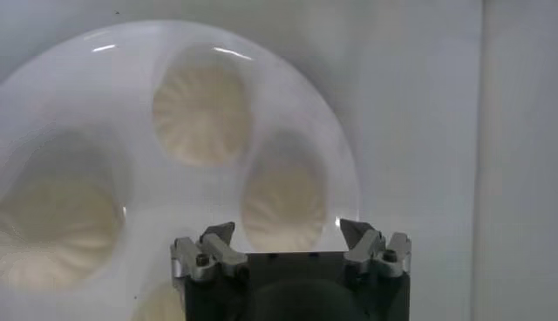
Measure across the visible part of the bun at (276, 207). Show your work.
Physical size ≈ 8.1 cm
Edges: (242, 209), (325, 206)
Size in the image = sqrt((325 - 242)^2 + (209 - 206)^2) = 83 px
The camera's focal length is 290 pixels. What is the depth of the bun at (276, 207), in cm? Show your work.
Depth = focal length * physical size / size in the image = 290 * 8.1 / 83 = 28.3 cm
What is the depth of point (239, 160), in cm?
26.8
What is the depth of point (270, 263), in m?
0.161
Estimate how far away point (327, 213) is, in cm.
28.5
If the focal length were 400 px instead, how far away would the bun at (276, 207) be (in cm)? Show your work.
Depth = focal length * physical size / size in the image = 400 * 8.1 / 83 = 39.0 cm
